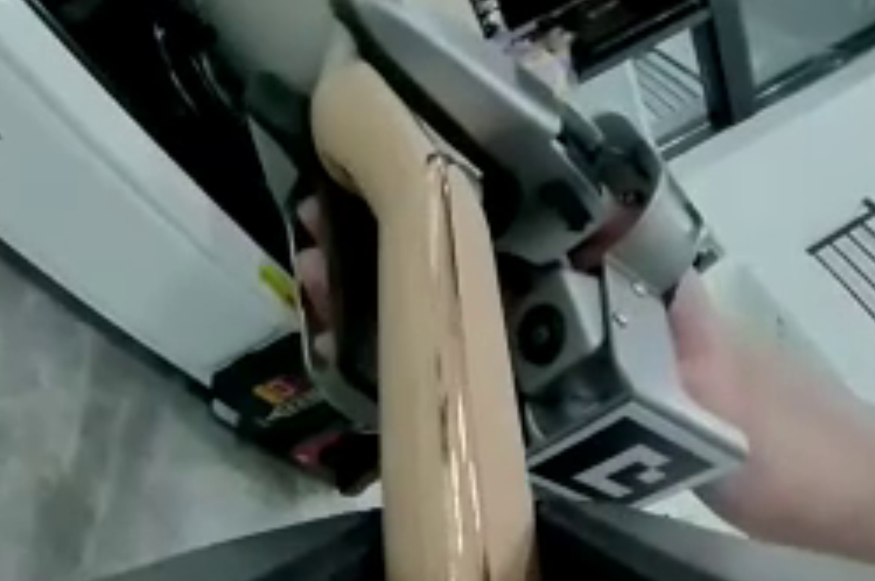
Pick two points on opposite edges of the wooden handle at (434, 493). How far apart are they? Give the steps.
Actual size ≈ 2.8 cm
Endpoints: (385, 500), (527, 481)
Size in pixels = √((527 − 385)² + (500 − 481)²) = 143 px
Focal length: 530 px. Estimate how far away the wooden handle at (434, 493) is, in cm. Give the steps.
Distance = focal length × actual size / size in pixels = 530 × 2.8 / 143 = 10.4 cm
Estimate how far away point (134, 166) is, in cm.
17.1
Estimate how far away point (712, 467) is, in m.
0.16
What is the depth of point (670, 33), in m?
2.90
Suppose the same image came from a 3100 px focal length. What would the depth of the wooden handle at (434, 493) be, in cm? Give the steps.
Distance = focal length × actual size / size in pixels = 3100 × 2.8 / 143 = 60.7 cm
